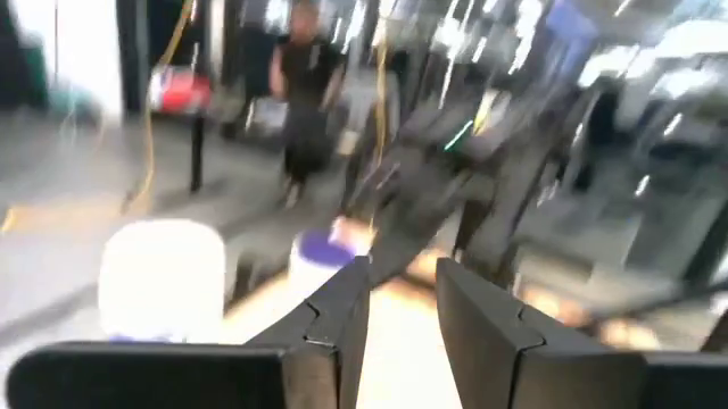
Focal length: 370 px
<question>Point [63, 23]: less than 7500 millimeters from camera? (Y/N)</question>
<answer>Y.</answer>
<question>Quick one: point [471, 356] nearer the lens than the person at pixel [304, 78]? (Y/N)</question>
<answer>Y.</answer>
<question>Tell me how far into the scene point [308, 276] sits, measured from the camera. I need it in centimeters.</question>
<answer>Somewhere near 68.4 centimeters.</answer>
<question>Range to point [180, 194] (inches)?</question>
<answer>Approximately 124.3 inches.</answer>
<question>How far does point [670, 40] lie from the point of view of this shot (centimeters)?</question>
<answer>It's 279.1 centimeters away.</answer>
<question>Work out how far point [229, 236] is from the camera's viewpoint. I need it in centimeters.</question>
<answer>That's 265.7 centimeters.</answer>
